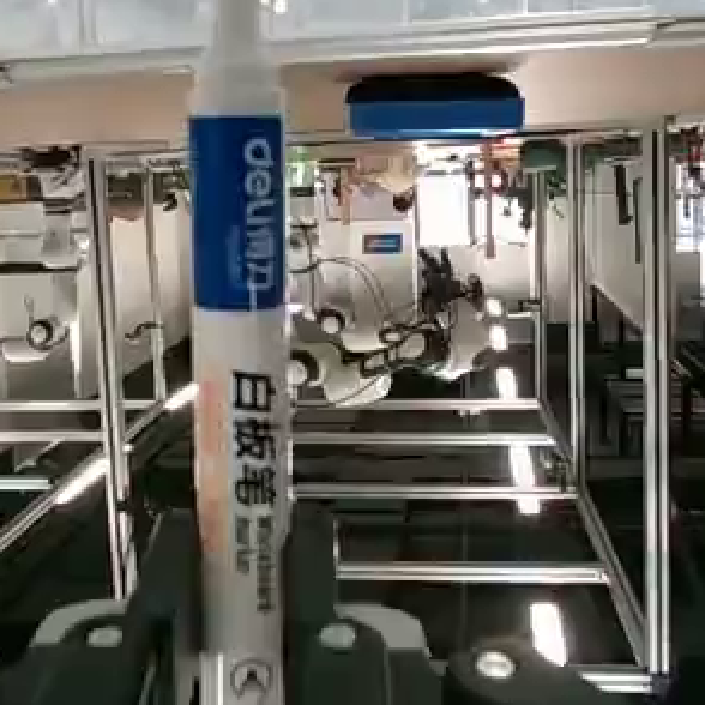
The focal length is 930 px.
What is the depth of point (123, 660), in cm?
10.4
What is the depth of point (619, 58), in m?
0.476
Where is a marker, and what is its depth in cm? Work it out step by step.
Position in the image: (238, 101)
Edges: (195, 350), (286, 349)
Apparent size = sqrt((286 - 195)^2 + (350 - 349)^2) = 91 px
Actual size ≈ 1.3 cm
Depth = focal length * actual size / apparent size = 930 * 1.3 / 91 = 13.3 cm
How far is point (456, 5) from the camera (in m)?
0.243
